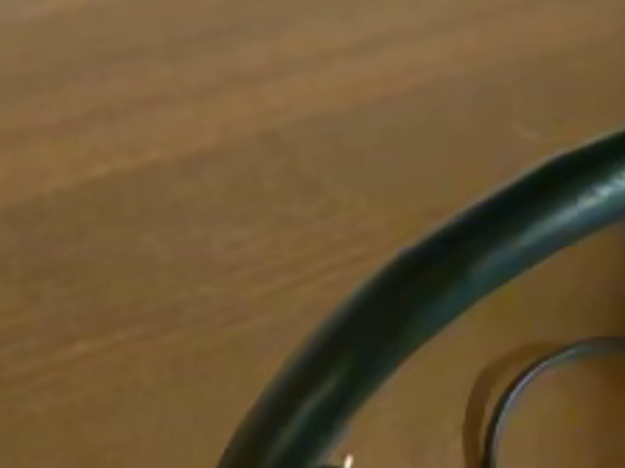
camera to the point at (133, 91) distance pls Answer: Approximately 488 mm
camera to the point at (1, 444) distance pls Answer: Approximately 369 mm
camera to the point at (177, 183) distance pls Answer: Approximately 461 mm
